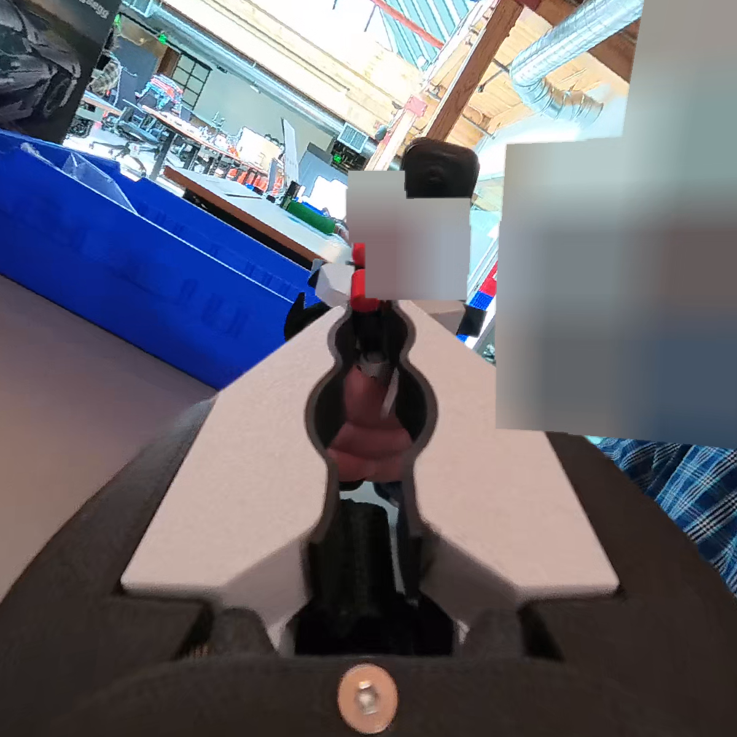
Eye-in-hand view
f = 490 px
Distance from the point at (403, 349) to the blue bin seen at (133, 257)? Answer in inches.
13.8
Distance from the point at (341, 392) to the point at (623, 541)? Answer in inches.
2.3
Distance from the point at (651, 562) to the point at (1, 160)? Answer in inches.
18.6
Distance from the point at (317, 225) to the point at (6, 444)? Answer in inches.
105.8
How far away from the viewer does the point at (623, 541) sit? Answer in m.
0.069
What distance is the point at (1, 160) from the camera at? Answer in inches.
14.6
